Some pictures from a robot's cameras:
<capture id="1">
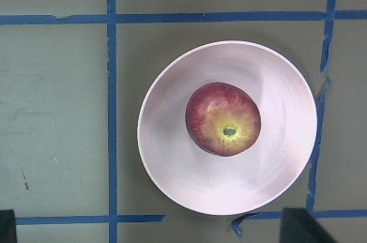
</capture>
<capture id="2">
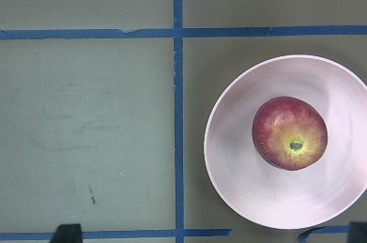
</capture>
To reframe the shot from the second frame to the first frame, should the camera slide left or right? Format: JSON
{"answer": "right"}
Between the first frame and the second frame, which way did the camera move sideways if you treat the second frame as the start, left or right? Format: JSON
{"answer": "right"}
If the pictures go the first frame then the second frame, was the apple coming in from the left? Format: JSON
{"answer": "yes"}
